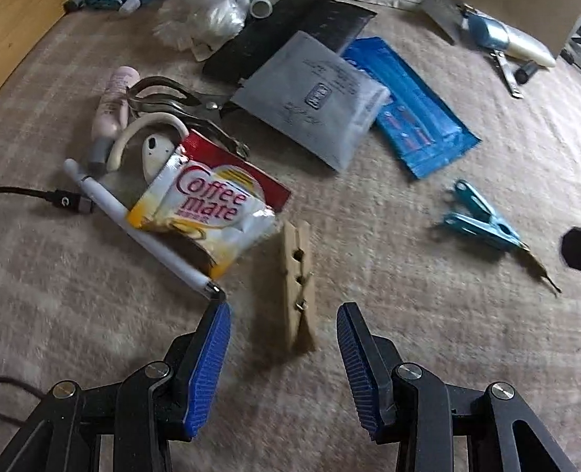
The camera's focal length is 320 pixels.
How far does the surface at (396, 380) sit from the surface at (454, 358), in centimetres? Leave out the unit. 9.4
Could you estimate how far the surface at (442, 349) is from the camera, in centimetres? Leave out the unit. 14.6
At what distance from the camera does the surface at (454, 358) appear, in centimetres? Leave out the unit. 14.5
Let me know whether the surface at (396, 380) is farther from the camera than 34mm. yes
